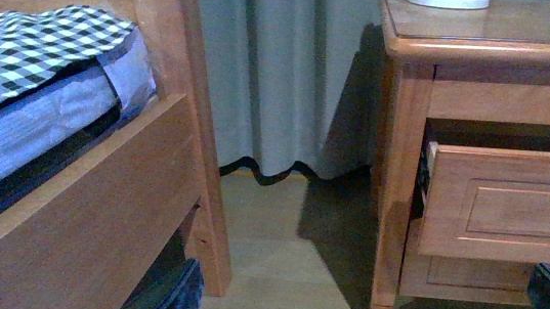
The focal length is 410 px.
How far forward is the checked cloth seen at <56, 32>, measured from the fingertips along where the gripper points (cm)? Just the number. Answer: 31.8
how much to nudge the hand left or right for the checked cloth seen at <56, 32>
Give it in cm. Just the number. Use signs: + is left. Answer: +25.7
